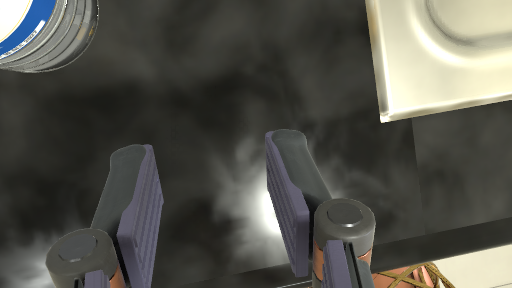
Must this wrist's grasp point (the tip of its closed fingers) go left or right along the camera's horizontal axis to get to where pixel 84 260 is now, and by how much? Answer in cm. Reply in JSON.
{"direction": "left", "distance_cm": 2.5}

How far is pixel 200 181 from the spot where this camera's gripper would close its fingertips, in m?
0.09

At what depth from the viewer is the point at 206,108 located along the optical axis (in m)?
0.22

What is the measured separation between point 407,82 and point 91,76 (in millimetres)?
168

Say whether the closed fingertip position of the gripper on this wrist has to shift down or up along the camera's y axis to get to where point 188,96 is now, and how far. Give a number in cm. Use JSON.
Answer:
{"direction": "up", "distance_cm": 4.0}

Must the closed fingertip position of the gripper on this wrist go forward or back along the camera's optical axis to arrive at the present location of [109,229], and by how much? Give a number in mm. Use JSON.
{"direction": "back", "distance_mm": 29}

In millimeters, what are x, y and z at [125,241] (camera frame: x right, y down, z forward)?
(-32, 24, 103)

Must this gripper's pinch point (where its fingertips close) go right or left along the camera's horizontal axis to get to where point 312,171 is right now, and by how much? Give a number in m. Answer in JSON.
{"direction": "right", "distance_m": 0.030}

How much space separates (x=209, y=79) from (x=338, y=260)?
147 millimetres

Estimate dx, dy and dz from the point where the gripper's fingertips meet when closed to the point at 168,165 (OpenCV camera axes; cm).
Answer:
(-3.3, -0.4, 8.6)

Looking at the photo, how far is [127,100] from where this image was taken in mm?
215

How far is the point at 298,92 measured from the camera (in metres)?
0.23

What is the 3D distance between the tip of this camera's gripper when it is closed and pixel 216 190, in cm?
9.1

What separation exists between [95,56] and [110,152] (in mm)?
50

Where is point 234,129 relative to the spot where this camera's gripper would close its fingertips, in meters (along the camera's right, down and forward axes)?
(0.002, -0.023, 0.088)

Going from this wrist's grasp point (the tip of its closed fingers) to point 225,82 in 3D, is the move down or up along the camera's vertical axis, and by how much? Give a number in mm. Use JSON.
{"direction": "up", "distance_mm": 48}

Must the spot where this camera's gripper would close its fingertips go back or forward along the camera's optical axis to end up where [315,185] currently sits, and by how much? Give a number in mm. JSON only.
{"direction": "back", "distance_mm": 20}

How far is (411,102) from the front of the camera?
230 millimetres

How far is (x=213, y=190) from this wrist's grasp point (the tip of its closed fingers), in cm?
9.1

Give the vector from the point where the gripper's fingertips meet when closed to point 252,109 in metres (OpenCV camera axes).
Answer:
(0.012, -0.034, 0.088)
